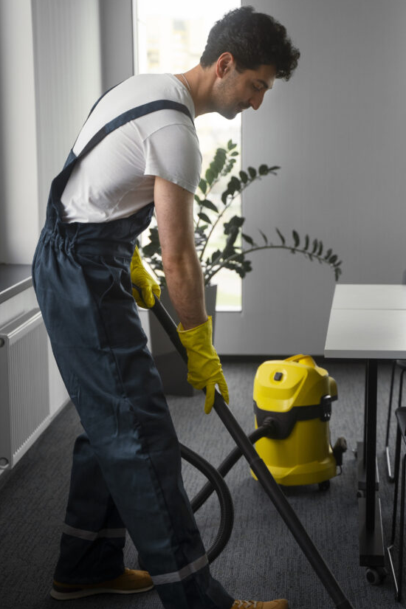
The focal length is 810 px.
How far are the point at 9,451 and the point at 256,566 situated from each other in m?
0.96

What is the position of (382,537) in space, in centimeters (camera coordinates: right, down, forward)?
(53, 69, 237)

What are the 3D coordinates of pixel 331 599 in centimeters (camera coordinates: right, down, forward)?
(33, 76, 206)

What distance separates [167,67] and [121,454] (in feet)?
11.0

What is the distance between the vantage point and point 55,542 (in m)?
2.48

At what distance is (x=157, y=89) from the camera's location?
1782 mm

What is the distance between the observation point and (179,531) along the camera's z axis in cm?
183

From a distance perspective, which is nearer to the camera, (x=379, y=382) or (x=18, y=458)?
(x=18, y=458)

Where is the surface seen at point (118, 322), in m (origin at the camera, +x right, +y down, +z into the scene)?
(-0.19, 0.04, 1.85)

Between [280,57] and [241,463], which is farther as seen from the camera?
[241,463]

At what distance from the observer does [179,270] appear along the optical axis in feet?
5.92

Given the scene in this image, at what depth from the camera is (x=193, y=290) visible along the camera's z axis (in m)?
1.85

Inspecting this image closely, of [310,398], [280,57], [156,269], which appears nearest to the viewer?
[280,57]

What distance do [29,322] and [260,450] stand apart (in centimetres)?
95

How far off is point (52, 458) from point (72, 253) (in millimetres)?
1597

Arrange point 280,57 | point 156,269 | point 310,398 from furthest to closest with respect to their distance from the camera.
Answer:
point 156,269, point 310,398, point 280,57

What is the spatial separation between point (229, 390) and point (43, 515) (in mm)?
1670

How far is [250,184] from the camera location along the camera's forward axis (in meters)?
4.62

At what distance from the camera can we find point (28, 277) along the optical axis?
3.03m

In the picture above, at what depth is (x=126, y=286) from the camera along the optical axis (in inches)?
75.9

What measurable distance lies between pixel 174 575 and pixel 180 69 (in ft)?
11.4

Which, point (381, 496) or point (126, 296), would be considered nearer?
point (126, 296)

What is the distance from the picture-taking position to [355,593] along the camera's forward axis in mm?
2167
